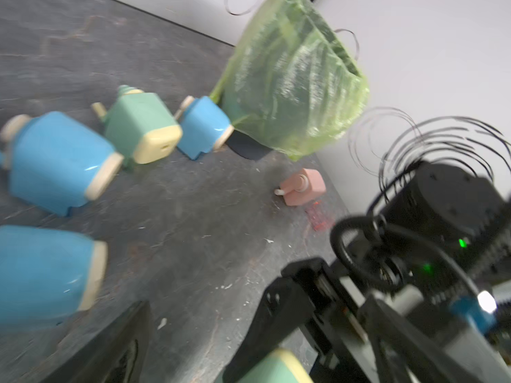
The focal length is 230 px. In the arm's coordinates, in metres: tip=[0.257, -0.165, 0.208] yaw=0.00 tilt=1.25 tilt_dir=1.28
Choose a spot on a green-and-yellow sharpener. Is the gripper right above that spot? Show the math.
Green-and-yellow sharpener: pixel (143, 132)
Going straight down, the gripper lands at: (112, 346)
Error right in the picture ≈ -0.052 m, ignoring height (the point only appears right of the landing spot because of the viewpoint)
Error up in the picture ≈ 0.179 m
Picture right, in the arm's axes = (cos(yaw), sin(yaw)) = (cos(0.00), sin(0.00)) = (1.000, 0.000)
Picture up, in the arm's axes = (-sin(yaw), cos(yaw)) = (0.000, 1.000)
Move = error right * picture right + error up * picture up = -0.052 * (1.000, 0.000) + 0.179 * (0.000, 1.000) = (-0.052, 0.179) m
Goal = tip + move = (0.257, -0.165) + (-0.052, 0.179) = (0.205, 0.014) m
Distance to move = sqrt((-0.052)^2 + 0.179^2) = 0.186 m
Lined up (within 0.02 m)? 0.186 >= 0.02, so no
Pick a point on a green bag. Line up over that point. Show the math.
Green bag: pixel (289, 92)
Going straight down, the gripper lands at: (112, 346)
Error right in the picture ≈ 0.083 m
Error up in the picture ≈ 0.268 m
Picture right, in the arm's axes = (cos(yaw), sin(yaw)) = (cos(0.00), sin(0.00)) = (1.000, 0.000)
Picture up, in the arm's axes = (-sin(yaw), cos(yaw)) = (0.000, 1.000)
Move = error right * picture right + error up * picture up = 0.083 * (1.000, 0.000) + 0.268 * (0.000, 1.000) = (0.083, 0.268) m
Goal = tip + move = (0.257, -0.165) + (0.083, 0.268) = (0.340, 0.103) m
Distance to move = sqrt(0.083^2 + 0.268^2) = 0.281 m
Lined up already (within 0.02 m)? 0.281 >= 0.02, so no
